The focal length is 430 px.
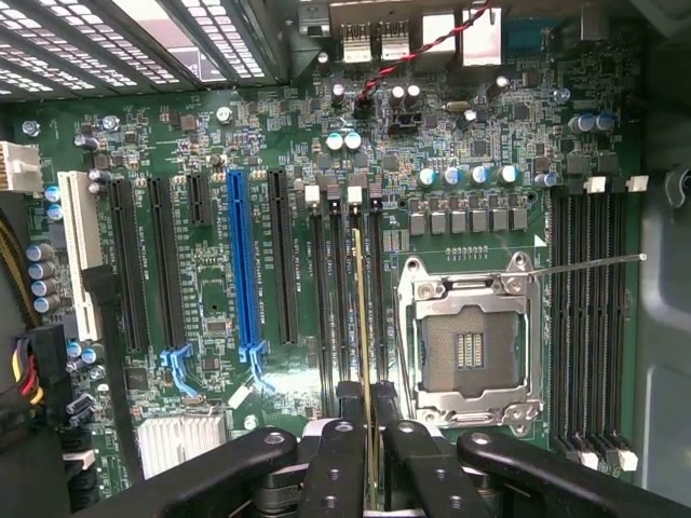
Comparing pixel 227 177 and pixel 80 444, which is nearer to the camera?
pixel 227 177

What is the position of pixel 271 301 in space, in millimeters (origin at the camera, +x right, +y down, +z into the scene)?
(-39, 20, 229)

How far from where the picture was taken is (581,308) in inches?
8.86

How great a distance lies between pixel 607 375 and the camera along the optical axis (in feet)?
0.763

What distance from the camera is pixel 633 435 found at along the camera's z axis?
23.7cm

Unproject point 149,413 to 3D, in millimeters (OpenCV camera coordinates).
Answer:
(-110, 85, 239)

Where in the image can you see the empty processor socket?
(470, 345)

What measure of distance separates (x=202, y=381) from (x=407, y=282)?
126 mm

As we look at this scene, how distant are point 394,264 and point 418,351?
4.9 cm

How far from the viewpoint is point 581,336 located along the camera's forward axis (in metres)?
0.227

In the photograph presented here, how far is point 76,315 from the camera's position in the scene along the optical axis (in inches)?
9.01

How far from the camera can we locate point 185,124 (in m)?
0.219

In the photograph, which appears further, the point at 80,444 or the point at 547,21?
the point at 80,444

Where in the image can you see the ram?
[364, 324]

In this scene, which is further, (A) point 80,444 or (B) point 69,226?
(A) point 80,444

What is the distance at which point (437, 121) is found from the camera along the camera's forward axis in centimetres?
21.9

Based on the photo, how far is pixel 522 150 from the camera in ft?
0.721

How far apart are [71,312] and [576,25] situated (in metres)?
0.294

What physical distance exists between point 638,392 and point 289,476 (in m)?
0.223
